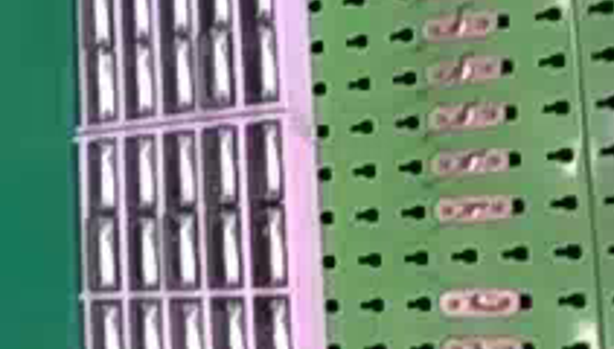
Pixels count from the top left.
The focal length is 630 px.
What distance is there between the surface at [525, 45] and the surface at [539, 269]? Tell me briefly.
Just about 23.6 centimetres.
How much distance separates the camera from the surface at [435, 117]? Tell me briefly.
71.5 centimetres or so.
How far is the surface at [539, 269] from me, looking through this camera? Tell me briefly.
That's 67.7 centimetres.
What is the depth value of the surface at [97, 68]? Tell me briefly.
Around 62.6 centimetres.
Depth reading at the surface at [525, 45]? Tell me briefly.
The depth is 70.8 centimetres.
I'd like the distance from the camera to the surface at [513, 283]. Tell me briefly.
Roughly 67.9 centimetres from the viewpoint.
